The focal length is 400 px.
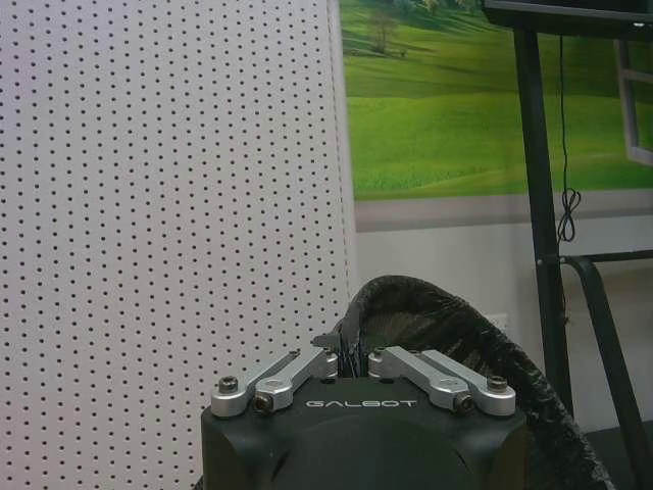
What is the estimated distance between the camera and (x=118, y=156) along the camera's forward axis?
0.479 meters

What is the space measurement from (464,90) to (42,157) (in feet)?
3.516

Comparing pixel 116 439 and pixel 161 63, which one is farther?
pixel 161 63

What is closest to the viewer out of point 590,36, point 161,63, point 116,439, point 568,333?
point 116,439

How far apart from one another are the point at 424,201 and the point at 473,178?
168mm

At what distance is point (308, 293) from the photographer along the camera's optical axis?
514 mm

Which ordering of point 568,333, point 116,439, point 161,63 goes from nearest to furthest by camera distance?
point 116,439 < point 161,63 < point 568,333

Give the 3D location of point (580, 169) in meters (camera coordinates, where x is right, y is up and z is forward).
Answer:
(0.769, 0.249, 1.218)

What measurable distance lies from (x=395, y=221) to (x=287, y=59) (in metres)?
0.643

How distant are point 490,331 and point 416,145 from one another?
888 millimetres

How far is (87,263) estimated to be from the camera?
0.465 m

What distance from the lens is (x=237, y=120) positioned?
509 mm

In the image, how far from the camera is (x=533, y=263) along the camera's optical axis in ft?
3.844

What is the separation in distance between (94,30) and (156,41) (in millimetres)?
71

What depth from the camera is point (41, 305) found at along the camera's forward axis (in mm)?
453

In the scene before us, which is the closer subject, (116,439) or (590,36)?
(116,439)

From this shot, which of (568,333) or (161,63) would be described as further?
(568,333)

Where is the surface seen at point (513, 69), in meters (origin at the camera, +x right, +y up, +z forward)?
(0.557, 0.544, 1.197)

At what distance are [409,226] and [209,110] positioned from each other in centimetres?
71.7

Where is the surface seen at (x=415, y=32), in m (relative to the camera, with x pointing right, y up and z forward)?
(0.252, 0.628, 1.146)

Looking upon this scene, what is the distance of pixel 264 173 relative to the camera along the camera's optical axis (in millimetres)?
512

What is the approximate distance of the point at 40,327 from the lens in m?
0.455

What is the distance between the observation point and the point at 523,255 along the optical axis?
1.168m
